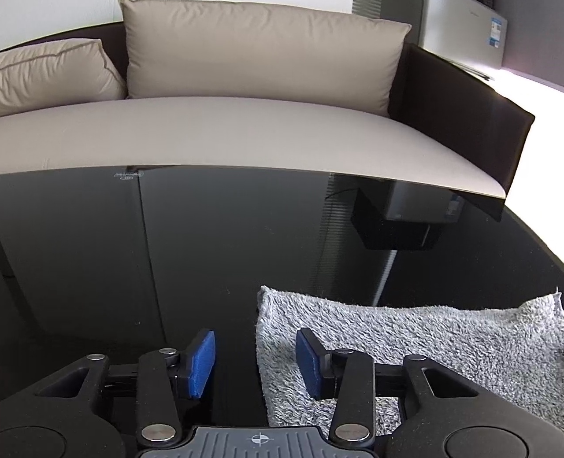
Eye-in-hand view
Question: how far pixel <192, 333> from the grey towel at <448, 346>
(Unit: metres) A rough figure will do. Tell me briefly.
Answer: Estimated: 0.16 m.

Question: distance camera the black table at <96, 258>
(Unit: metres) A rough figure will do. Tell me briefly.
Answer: Maybe 0.23 m.

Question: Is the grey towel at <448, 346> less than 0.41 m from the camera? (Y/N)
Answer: Y

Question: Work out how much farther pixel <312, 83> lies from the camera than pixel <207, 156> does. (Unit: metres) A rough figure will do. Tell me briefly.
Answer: 0.49 m.

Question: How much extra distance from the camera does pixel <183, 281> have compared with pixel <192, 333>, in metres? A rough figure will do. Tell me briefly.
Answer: 0.04 m, approximately.

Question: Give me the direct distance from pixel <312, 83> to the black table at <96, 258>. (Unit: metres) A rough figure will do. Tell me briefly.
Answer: 0.96 m or so.

